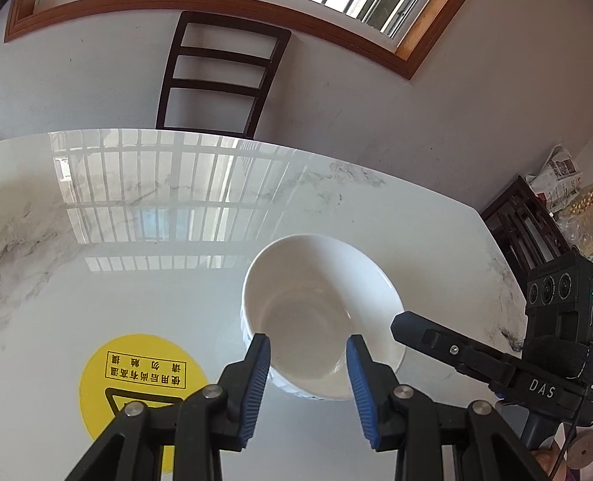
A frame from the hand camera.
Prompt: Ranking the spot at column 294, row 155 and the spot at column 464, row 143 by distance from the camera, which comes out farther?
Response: The spot at column 464, row 143.

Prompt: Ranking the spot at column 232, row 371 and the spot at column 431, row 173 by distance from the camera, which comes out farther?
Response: The spot at column 431, row 173.

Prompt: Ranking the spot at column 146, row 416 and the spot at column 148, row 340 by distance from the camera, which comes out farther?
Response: The spot at column 148, row 340.

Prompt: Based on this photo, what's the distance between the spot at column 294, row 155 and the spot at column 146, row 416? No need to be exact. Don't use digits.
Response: Thirty-seven centimetres.

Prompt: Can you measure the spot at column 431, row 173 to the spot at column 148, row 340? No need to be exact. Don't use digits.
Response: One hundred fifty-four centimetres.

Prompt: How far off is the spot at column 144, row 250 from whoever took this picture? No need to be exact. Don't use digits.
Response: Twenty centimetres.

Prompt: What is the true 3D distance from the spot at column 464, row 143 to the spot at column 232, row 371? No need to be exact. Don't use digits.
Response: One hundred fifty-six centimetres.

